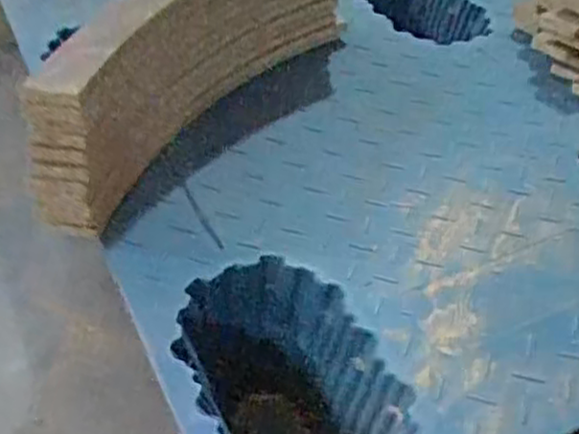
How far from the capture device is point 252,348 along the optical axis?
63.2cm

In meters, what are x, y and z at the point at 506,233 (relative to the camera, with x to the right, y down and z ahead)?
(0.193, 0.015, 0.660)

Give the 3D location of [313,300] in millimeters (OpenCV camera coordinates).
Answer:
(20, 67, 608)

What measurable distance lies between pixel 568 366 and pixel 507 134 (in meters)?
0.291

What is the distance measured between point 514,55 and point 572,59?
0.243ft

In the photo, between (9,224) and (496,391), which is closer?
(496,391)

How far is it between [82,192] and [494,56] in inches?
21.02

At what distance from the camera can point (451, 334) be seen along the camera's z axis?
1.880 feet

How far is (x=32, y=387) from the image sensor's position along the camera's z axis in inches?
27.87

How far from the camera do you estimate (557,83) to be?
2.682ft

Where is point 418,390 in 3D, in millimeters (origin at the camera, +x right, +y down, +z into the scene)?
(92, 124, 537)

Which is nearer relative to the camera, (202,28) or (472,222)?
(472,222)

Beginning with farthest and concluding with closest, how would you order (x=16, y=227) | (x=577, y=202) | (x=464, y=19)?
(x=464, y=19)
(x=16, y=227)
(x=577, y=202)

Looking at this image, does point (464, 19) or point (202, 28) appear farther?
point (464, 19)

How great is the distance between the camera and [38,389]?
0.706 metres

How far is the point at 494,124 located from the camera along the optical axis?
2.553 ft

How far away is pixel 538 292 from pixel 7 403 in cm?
47.8

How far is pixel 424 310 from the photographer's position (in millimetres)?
590

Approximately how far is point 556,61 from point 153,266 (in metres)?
0.506

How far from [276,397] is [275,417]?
1.7cm

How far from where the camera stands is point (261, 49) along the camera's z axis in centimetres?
84.0

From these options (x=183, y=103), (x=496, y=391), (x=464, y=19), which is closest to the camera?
(x=496, y=391)

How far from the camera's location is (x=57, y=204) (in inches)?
24.07
